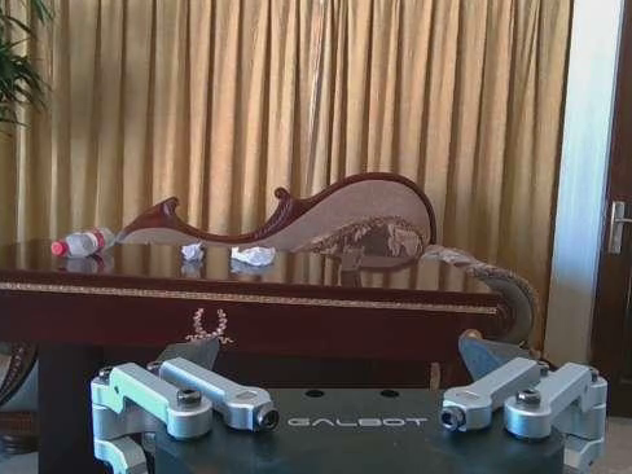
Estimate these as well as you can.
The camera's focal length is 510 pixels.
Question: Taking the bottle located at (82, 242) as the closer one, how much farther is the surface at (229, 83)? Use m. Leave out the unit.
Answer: 1.90

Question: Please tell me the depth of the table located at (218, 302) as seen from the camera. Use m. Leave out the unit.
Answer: 1.03

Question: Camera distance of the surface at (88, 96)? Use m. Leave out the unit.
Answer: 3.05

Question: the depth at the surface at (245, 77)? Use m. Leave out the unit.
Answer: 3.08

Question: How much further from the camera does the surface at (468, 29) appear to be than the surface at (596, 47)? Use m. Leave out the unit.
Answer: 0.65

